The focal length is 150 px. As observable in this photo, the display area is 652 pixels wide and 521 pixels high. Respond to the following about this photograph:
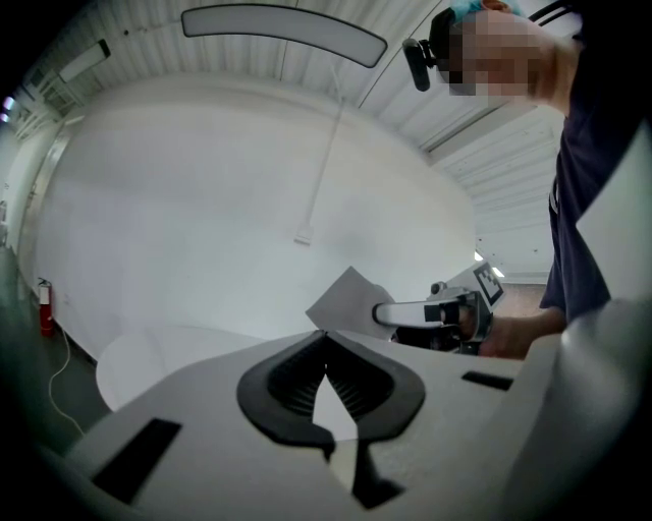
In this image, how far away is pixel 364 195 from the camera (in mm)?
916

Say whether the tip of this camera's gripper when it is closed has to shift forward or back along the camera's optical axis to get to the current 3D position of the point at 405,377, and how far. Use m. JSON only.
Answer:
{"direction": "back", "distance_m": 0.058}

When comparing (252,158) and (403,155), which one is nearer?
(252,158)

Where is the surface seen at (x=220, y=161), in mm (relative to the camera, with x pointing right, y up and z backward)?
(-570, 530, -655)

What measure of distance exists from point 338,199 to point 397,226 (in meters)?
0.460

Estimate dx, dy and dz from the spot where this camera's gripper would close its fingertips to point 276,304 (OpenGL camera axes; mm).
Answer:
(-253, -177, -619)

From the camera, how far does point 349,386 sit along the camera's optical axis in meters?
0.077

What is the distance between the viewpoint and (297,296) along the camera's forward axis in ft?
2.511

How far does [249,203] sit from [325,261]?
49.8cm

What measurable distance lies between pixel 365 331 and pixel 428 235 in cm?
125.4

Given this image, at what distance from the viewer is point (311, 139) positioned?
81.6 cm

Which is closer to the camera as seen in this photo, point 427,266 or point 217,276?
point 217,276

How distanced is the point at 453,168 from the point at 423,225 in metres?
0.902

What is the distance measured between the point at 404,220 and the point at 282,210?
0.835 meters

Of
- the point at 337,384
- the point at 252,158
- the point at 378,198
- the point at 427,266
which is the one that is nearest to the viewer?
the point at 337,384

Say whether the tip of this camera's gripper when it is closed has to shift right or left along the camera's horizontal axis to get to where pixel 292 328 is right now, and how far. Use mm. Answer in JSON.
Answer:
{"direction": "left", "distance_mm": 179}

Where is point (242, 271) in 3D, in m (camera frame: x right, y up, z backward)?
(-0.398, -0.060, -0.686)

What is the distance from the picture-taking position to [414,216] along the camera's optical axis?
1058 millimetres

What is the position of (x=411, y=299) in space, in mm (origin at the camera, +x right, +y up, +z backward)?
(614, -297, -1009)

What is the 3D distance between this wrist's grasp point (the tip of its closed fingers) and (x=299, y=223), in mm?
728

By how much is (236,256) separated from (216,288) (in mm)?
183

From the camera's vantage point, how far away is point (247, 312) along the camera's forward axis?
2.231 feet

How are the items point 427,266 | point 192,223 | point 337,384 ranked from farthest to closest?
point 427,266 → point 192,223 → point 337,384

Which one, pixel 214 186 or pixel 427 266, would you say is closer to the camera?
pixel 214 186

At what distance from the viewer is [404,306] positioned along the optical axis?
158mm

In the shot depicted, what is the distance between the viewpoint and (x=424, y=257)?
1.076m

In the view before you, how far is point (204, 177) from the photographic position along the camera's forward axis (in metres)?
0.629
